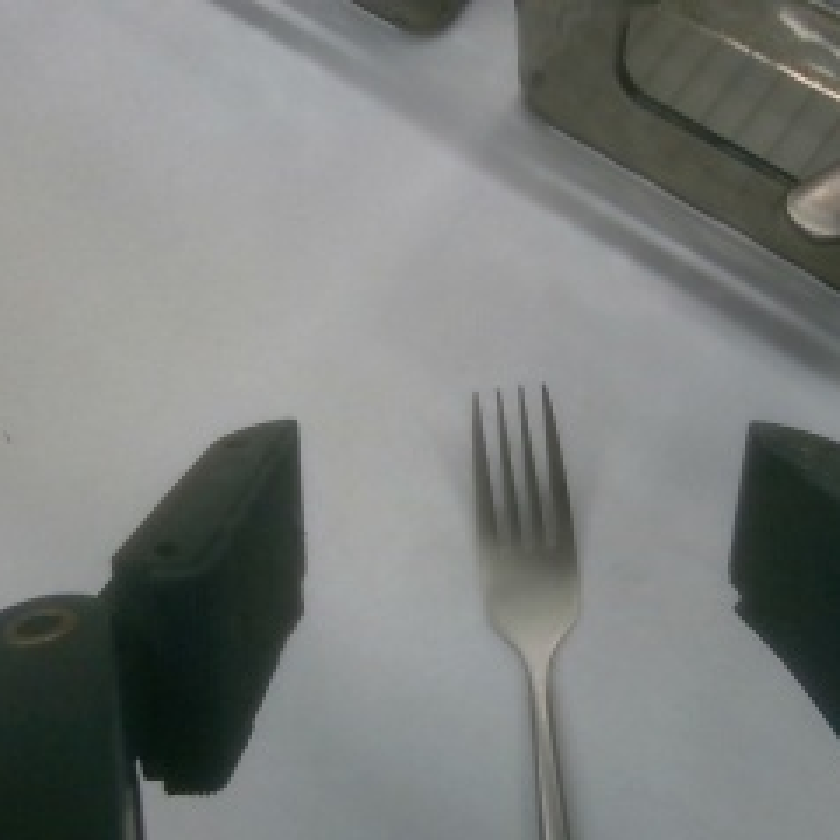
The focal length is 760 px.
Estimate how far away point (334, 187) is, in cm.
22.2
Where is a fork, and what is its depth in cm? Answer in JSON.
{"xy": [533, 579], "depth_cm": 18.8}
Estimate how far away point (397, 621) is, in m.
0.190
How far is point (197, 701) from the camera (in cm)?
6.7
